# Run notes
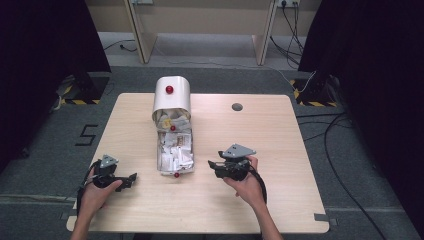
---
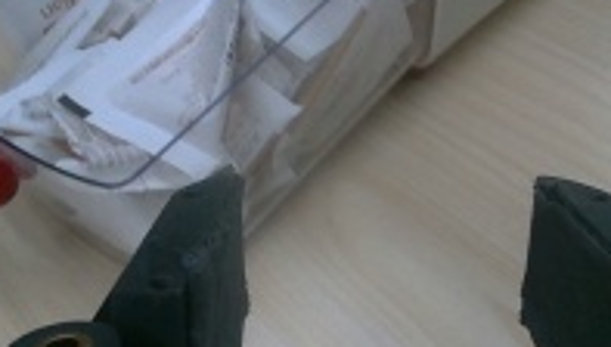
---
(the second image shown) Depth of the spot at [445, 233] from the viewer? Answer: About 21.6 centimeters.
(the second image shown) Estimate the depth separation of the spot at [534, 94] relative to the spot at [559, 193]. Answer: About 16.6 centimeters.
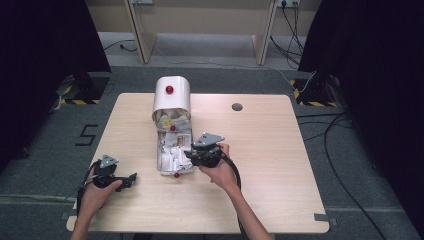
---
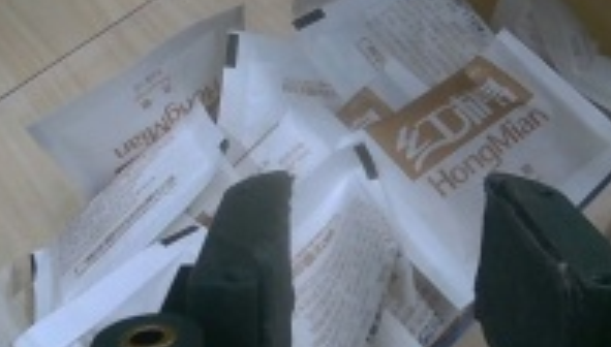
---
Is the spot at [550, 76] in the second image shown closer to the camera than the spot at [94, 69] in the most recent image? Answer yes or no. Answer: No.
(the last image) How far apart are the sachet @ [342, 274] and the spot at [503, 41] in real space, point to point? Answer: About 7.9 centimeters.
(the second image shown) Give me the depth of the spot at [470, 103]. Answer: About 25.6 centimeters.
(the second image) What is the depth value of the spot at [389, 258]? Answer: About 21.1 centimeters.
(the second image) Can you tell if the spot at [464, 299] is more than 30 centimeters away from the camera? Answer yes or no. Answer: No.
